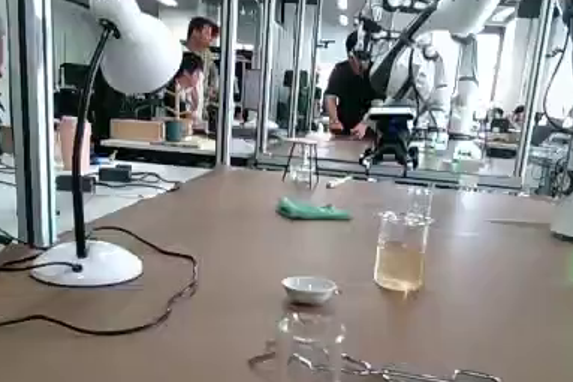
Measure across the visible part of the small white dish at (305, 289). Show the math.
True size: about 6.2 cm
Opposite edges: (286, 290), (337, 290)
Apparent size = 337 - 286 = 51 px
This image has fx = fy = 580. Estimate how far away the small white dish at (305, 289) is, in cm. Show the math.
Depth = focal length * true size / apparent size = 580 * 6.2 / 51 = 70.5 cm
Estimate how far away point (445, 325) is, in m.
0.69
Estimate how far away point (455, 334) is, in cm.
66.2
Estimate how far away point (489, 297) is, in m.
0.82
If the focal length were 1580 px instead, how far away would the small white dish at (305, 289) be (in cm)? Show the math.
Depth = focal length * true size / apparent size = 1580 * 6.2 / 51 = 192.1 cm
